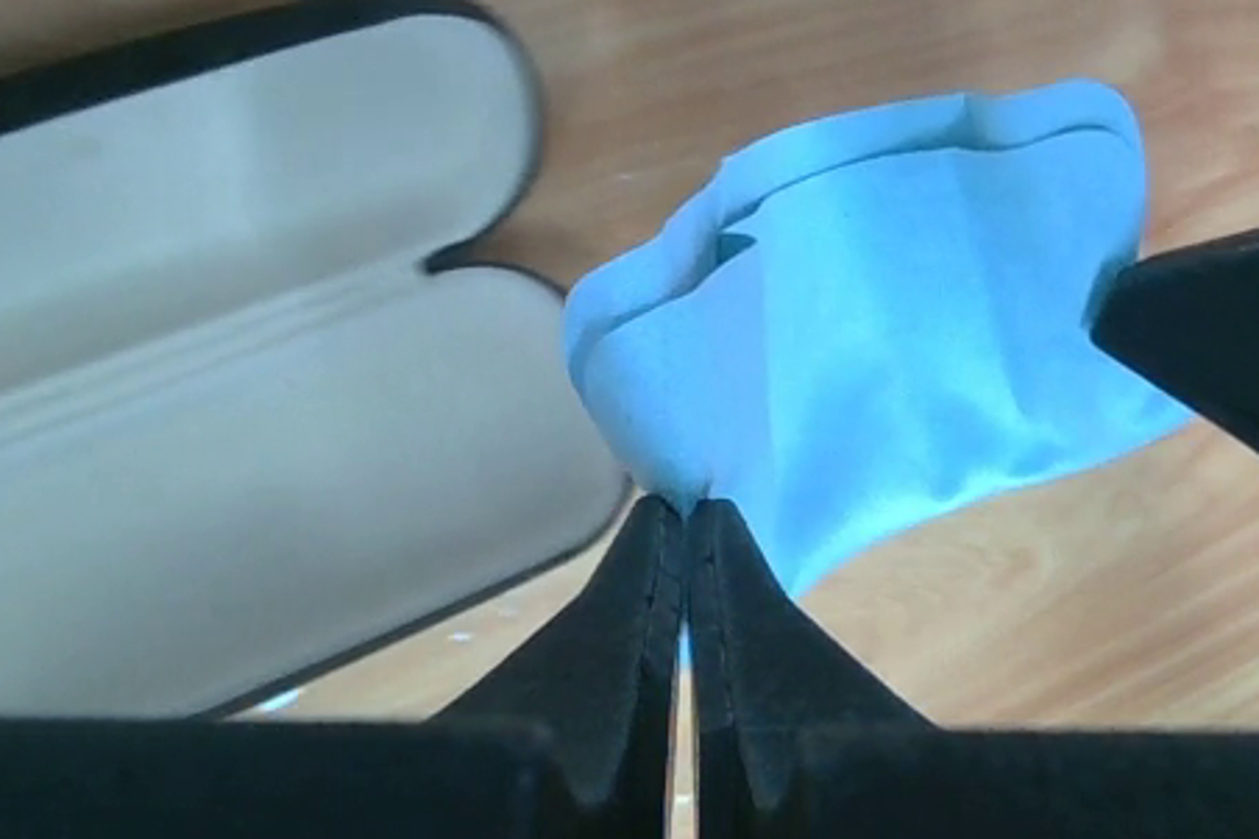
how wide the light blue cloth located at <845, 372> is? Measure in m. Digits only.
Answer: 0.059
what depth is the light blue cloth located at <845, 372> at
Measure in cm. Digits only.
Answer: 16.6
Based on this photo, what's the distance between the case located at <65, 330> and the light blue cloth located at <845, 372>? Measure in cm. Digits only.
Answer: 14.2
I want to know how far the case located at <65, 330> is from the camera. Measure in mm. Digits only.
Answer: 213
